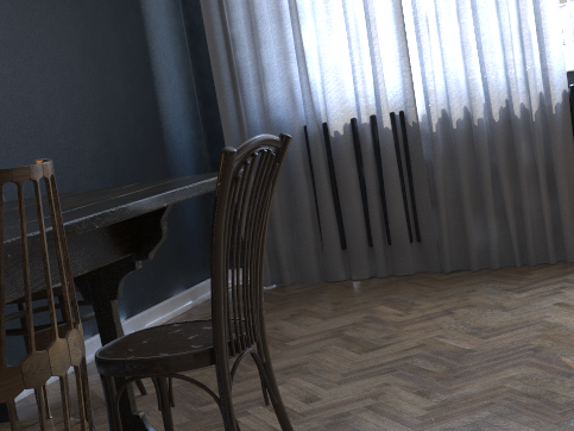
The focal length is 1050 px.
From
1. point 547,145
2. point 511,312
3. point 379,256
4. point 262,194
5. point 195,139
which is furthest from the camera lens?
point 195,139

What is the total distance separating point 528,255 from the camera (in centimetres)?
457

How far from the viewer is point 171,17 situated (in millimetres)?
5126

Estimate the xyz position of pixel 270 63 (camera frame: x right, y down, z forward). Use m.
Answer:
(-0.08, -0.70, 4.95)

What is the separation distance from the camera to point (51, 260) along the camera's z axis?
2.32 m

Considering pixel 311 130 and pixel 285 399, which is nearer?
pixel 285 399

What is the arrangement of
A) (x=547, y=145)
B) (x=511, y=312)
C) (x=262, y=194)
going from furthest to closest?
(x=547, y=145)
(x=511, y=312)
(x=262, y=194)

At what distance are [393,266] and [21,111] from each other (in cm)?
185

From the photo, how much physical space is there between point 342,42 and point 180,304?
4.58 ft

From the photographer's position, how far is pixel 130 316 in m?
4.47

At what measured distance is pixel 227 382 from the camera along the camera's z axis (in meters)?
2.19

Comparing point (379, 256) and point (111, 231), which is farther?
point (379, 256)

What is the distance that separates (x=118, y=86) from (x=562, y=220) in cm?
199

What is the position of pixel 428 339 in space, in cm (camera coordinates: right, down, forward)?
(48, 43, 359)

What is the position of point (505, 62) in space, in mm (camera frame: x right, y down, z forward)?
(915, -637, 4476)

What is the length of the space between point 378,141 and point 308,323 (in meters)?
1.05

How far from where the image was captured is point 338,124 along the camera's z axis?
483cm

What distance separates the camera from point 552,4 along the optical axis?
4415mm

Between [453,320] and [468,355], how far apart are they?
500 mm

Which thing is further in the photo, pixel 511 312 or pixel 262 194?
pixel 511 312

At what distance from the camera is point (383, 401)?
9.74 feet

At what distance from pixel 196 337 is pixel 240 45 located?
2.87 metres

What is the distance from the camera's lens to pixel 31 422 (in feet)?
6.34
